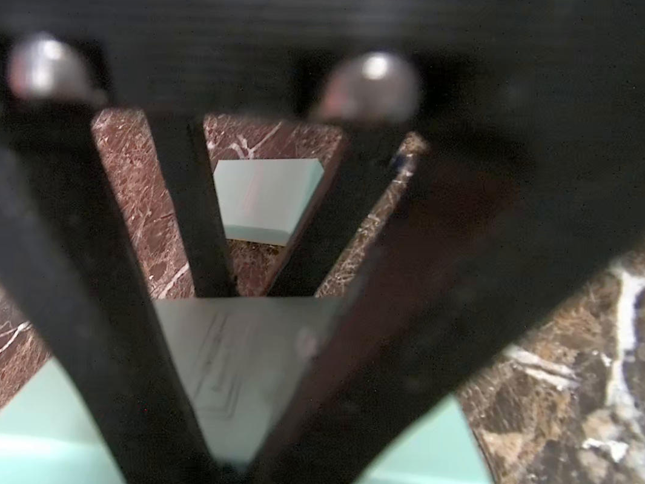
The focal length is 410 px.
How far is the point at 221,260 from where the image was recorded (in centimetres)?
10.0

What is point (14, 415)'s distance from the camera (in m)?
0.059

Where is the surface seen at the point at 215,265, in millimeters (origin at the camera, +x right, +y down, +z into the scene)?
(-27, 5, 100)

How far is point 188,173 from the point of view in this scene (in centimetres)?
9.1

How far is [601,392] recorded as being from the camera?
20.3 cm

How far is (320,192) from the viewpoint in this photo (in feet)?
0.311

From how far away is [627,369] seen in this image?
20.5 centimetres

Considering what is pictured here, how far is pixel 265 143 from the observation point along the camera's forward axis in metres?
0.331

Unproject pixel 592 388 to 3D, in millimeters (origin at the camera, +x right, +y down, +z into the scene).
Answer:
(108, 58, 204)

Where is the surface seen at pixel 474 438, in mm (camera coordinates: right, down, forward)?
(65, 84, 206)

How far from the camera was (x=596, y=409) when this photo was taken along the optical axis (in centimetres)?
20.1

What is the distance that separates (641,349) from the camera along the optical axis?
20.7 centimetres

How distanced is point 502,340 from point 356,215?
6.2 cm
